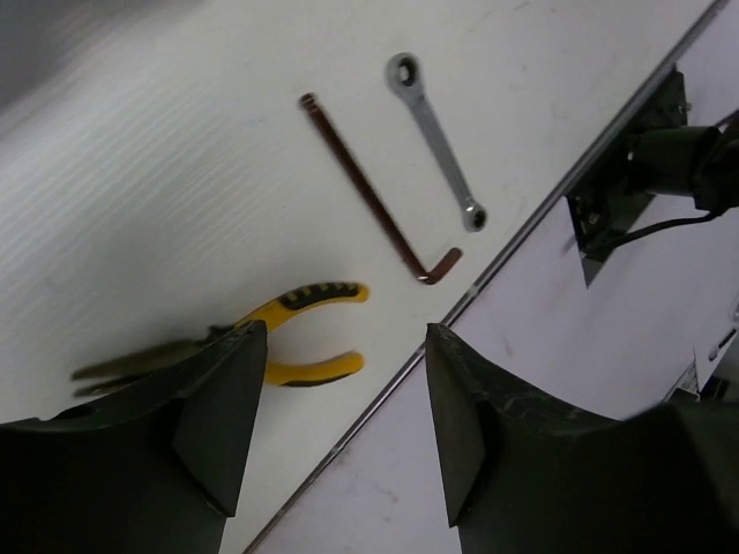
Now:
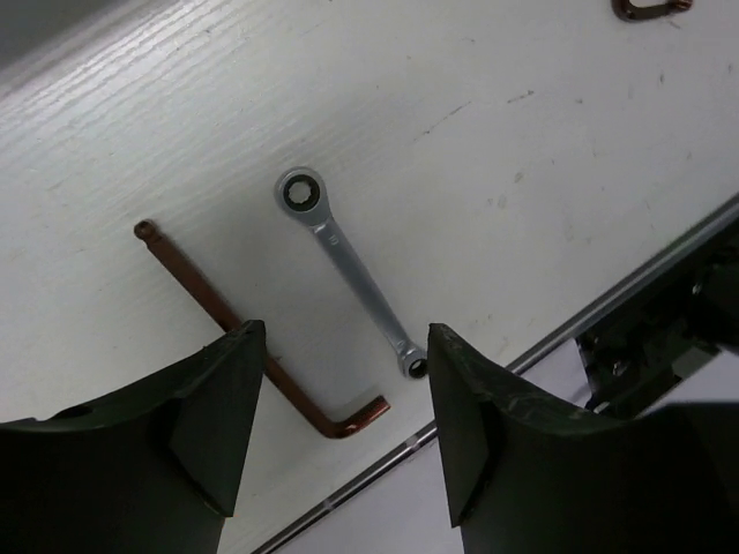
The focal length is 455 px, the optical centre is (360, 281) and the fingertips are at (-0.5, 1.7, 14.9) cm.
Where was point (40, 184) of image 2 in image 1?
[238, 60]
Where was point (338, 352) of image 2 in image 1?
[427, 209]
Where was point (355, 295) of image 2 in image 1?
[437, 161]
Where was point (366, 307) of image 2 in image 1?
[444, 171]
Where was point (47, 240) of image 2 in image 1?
[243, 109]
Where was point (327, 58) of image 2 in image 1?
out of view
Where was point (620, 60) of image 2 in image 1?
out of view
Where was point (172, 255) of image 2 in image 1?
[323, 124]
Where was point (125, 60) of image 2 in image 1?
out of view
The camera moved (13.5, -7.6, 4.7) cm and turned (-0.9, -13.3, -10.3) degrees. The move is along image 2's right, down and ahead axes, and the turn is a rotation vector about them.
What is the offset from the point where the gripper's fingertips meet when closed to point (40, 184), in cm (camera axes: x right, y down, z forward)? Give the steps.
In image 1: (238, 60)
Lens distortion: small
Corrected for the turn = (238, 60) rotated by (0.9, 13.3, 10.3) degrees = (386, 48)
Parallax in x = 386 - 40 = 346 px
Pixels from centre = 386 - 360 = 26 px
Depth = (focal length × move right - pixels from centre × move ahead) / parallax = (455 × 13.5 - 26 × 4.7) / 346 = (6142.5 - 122.2) / 346 = 6020.3 / 346 = 17.4 cm
Right of the camera ≈ -12.4 cm
Down from the camera ≈ -3.8 cm
Offset = (right, down, depth) - fingertips = (-12.4, -3.8, 17.4) - (-0.5, 1.7, 14.9) = (-11.9, -5.5, 2.5) cm
If I closed now, would that point be between the fingertips? no
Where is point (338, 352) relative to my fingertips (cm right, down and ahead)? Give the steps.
In image 1: (427, 209)
Lens distortion: small
Corrected for the turn = (427, 209) rotated by (0.9, 13.3, 10.3) degrees = (554, 221)
Parallax in x = 554 - 338 = 216 px
Pixels from centre = 554 - 360 = 194 px
Depth = (focal length × move right - pixels from centre × move ahead) / parallax = (455 × 13.5 - 194 × 4.7) / 216 = (6142.5 - 911.8) / 216 = 5230.7 / 216 = 24.2 cm
Right of the camera = (x - centre x) × depth / focal length = (338 - 360) × 24.2 / 455 = -1.2 cm
Down from the camera = (y - centre y) × depth / focal length = (352 - 281) × 24.2 / 455 = 3.8 cm
Offset = (right, down, depth) - fingertips = (-1.2, 3.8, 24.2) - (-0.5, 1.7, 14.9) = (-0.7, 2.1, 9.3) cm
If I closed now, would that point be between the fingertips? no
